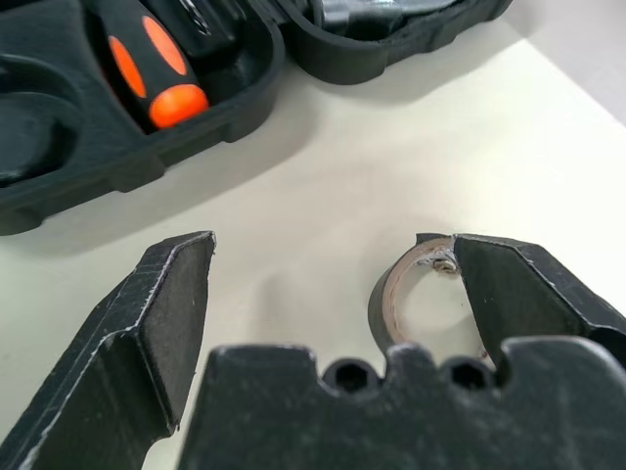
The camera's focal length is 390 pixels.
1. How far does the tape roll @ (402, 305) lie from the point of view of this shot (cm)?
14.0
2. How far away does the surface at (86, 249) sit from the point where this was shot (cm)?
13.4
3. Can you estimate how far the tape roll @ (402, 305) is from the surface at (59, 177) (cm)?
12.2
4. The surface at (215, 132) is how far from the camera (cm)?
13.9
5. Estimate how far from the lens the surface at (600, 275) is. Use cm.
15.4
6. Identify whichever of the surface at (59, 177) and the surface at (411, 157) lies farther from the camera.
surface at (411, 157)
